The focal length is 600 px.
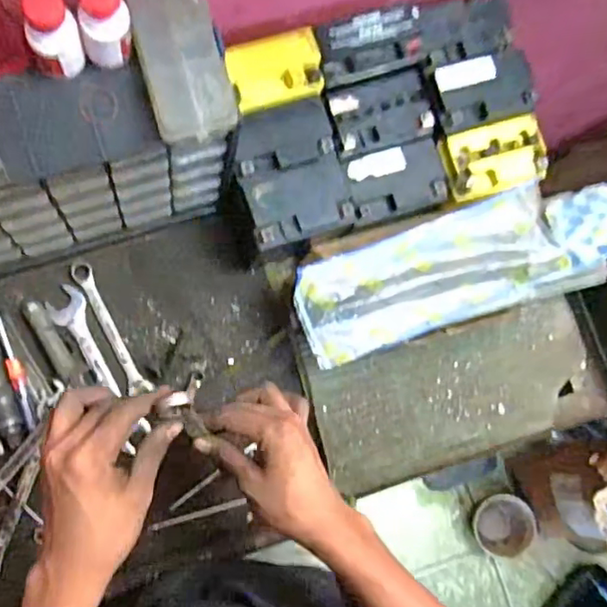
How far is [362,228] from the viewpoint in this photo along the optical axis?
68.7cm

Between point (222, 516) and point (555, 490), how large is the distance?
3.095 ft

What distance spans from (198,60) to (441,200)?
1.036 ft

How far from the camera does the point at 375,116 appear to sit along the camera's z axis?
0.675 metres

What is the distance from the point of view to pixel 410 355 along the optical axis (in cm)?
73.4

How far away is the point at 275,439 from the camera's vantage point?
0.449m

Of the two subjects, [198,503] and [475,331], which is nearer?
[198,503]

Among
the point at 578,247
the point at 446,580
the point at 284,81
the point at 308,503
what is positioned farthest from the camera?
the point at 446,580

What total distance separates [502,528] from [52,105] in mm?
1331

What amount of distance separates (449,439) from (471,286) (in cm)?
18.1

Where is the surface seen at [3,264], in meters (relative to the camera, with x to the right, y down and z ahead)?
(-0.322, -0.042, 0.619)

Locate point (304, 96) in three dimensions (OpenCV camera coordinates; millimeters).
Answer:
(-2, -207, 643)

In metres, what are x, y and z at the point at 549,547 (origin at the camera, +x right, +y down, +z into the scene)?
(0.560, 0.566, 1.425)

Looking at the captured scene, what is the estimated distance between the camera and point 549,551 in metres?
1.424

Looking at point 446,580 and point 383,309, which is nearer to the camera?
point 383,309

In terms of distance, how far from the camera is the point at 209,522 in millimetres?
646

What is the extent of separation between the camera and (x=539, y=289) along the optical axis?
707mm

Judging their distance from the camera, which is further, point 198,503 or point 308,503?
point 198,503

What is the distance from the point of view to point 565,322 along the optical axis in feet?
2.545

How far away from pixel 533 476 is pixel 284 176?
1.102 meters

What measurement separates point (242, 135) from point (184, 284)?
176mm

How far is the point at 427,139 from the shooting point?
0.690 m

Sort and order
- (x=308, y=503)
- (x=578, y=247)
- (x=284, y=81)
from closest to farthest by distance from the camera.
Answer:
(x=308, y=503)
(x=284, y=81)
(x=578, y=247)
